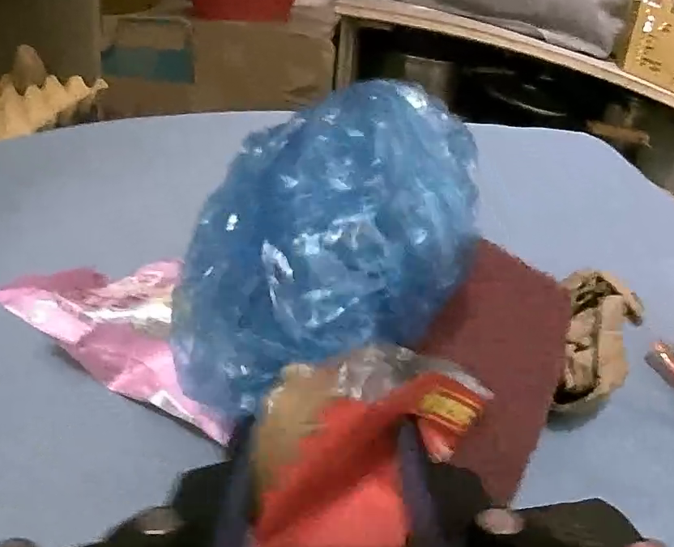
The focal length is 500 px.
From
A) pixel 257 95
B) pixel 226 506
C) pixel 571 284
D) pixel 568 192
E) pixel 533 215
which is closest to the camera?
pixel 226 506

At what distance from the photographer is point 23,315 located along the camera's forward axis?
0.160 metres

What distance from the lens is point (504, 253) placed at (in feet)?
0.549

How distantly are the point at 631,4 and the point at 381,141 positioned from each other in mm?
842

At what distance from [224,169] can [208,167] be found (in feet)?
0.038

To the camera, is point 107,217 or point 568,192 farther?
point 568,192

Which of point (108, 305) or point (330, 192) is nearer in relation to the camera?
point (330, 192)

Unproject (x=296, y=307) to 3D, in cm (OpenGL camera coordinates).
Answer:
(-0.9, -0.8, -11.2)

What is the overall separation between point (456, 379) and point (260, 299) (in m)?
0.050

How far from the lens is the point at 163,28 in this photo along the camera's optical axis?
622mm

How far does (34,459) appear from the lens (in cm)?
15.2

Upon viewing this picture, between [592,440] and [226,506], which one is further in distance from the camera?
[592,440]

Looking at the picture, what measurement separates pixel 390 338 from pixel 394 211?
0.031 meters

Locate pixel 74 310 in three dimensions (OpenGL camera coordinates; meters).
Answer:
(-0.096, -0.013, -0.165)

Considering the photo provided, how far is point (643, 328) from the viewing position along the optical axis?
254 millimetres

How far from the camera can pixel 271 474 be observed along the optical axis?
3.93 inches

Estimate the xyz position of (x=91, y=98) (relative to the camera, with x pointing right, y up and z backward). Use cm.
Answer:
(-34.8, 25.4, -62.1)

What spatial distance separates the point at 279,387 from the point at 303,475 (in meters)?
0.021

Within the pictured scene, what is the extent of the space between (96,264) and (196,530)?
0.659 feet

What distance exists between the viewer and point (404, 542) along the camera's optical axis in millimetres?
100

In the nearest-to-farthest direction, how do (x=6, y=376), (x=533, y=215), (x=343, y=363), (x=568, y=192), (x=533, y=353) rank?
1. (x=343, y=363)
2. (x=533, y=353)
3. (x=6, y=376)
4. (x=533, y=215)
5. (x=568, y=192)

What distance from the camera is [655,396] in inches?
8.37

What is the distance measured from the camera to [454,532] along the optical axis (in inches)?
3.09
